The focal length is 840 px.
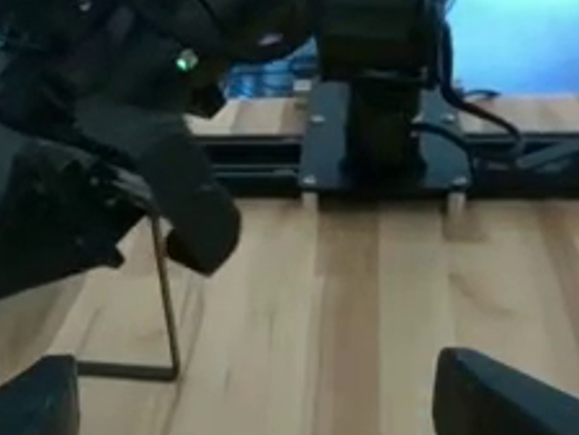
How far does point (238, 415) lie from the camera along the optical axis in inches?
18.17

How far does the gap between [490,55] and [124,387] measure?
2.711 m

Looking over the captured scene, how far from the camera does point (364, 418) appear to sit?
18.07 inches

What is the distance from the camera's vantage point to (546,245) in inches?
23.59

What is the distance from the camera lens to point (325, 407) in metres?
0.467

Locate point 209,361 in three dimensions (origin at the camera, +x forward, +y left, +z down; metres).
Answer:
(0.503, 0.050, 0.088)

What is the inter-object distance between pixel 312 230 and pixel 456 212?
0.348 feet

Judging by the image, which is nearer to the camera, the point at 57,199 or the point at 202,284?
the point at 57,199

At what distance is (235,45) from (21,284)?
121 millimetres

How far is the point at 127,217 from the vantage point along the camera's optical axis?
0.927 ft

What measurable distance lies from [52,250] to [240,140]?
437mm

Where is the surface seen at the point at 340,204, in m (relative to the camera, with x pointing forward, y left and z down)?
(0.655, -0.037, -0.009)

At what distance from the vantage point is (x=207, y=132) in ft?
2.504

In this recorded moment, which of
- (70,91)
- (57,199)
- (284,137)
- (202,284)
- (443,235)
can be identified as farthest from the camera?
(284,137)

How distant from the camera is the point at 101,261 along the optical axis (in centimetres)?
28.6

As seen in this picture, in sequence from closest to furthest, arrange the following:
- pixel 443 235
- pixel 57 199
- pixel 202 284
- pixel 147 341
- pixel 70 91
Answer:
pixel 57 199 < pixel 70 91 < pixel 147 341 < pixel 202 284 < pixel 443 235

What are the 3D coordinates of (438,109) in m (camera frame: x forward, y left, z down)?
(0.706, -0.118, -0.088)

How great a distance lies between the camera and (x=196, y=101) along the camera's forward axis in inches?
12.66

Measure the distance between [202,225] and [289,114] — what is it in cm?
54.5

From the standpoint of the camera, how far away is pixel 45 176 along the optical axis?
0.851ft

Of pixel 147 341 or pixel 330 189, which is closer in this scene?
pixel 147 341

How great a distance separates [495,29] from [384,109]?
2.744m

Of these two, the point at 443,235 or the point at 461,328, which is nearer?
the point at 461,328
